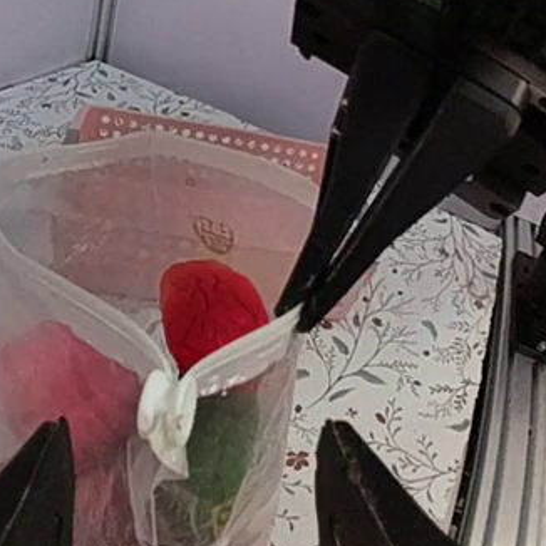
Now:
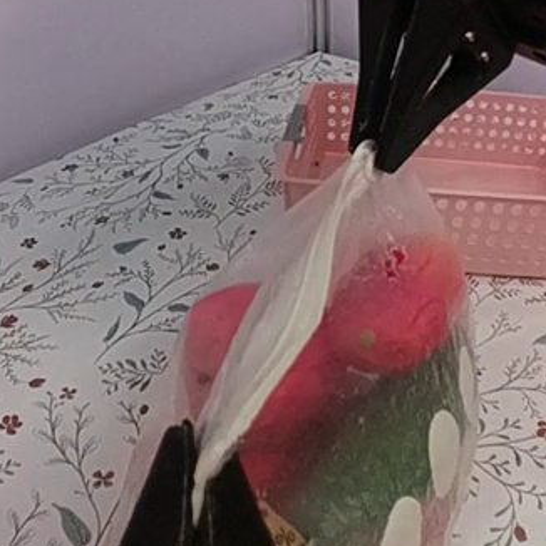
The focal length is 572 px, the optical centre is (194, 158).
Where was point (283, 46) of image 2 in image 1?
[62, 49]
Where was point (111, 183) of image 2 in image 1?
out of view
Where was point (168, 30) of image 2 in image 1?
out of view
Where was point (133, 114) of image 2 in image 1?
out of view
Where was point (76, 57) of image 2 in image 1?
out of view
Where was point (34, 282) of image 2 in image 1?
out of view
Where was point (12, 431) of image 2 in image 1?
out of view
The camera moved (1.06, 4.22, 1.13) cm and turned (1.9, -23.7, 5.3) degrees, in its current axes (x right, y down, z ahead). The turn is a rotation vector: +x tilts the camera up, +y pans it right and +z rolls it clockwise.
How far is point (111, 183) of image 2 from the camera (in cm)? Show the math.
In image 1: out of view, so can't triangulate
Estimated depth ≈ 61.2 cm
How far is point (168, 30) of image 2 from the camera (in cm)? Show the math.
In image 1: out of view, so can't triangulate
Estimated depth ≈ 76.1 cm
